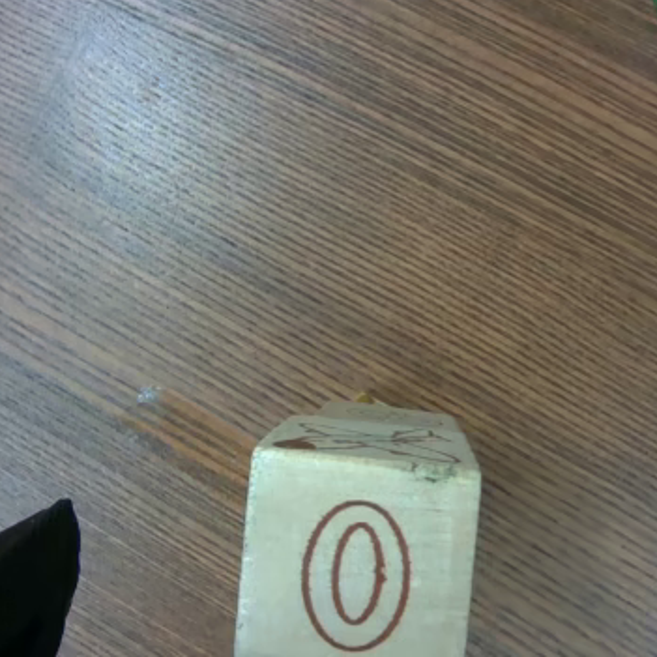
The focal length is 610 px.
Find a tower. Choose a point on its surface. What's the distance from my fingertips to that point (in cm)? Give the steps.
Where the fingertips would meet: at (369, 541), depth ≈ 9.5 cm
Tower: at (362, 553), depth ≈ 8.0 cm
Ahead = object depth − fingertip depth = 8.0 − 9.5 = -1.5 cm
Right of the fingertips ≈ -0.1 cm
Down from the fingertips ≈ -0.4 cm
Distance = √(ahead² + right² + down²) = √((-1.5)² + (-0.1)² + (-0.4)²) = 1.6 cm
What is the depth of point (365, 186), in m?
0.170
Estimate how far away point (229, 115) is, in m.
0.172
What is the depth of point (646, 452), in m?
0.166
